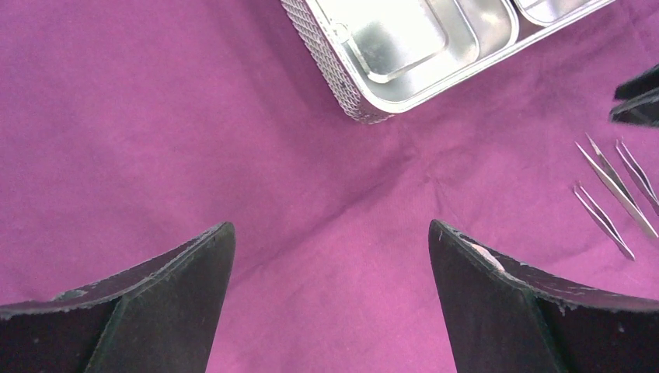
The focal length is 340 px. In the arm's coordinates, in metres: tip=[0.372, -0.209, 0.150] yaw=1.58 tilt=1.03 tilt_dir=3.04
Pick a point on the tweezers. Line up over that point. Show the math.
Tweezers: pixel (600, 217)
Going straight down, the gripper lands at: (303, 232)
Gap right in the picture ≈ 0.304 m
Gap up in the picture ≈ 0.013 m
Picture right, in the arm's axes = (cos(yaw), sin(yaw)) = (cos(1.58), sin(1.58)) = (-0.009, 1.000)
Picture up, in the arm's axes = (-sin(yaw), cos(yaw)) = (-1.000, -0.009)
Move = gap right × picture right + gap up × picture up = 0.304 × (-0.009, 1.000) + 0.013 × (-1.000, -0.009) = (-0.016, 0.304) m
Target = tip + move = (0.372, -0.209) + (-0.016, 0.304) = (0.356, 0.095) m
Distance to move = √((-0.016)² + 0.304²) = 0.304 m
Lined up before moving (within 0.02 m)? 0.304 ≥ 0.02, so no
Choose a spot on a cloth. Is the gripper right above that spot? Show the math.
Cloth: pixel (177, 130)
Going straight down, the gripper lands at: (303, 232)
Gap right in the picture ≈ -0.102 m
Gap up in the picture ≈ 0.081 m
Picture right, in the arm's axes = (cos(yaw), sin(yaw)) = (cos(1.58), sin(1.58)) = (-0.009, 1.000)
Picture up, in the arm's axes = (-sin(yaw), cos(yaw)) = (-1.000, -0.009)
Move = gap right × picture right + gap up × picture up = -0.102 × (-0.009, 1.000) + 0.081 × (-1.000, -0.009) = (-0.080, -0.103) m
Target = tip + move = (0.372, -0.209) + (-0.080, -0.103) = (0.292, -0.312) m
Distance to move = √((-0.080)² + (-0.103)²) = 0.130 m
Lined up (within 0.02 m)? 0.130 ≥ 0.02, so no
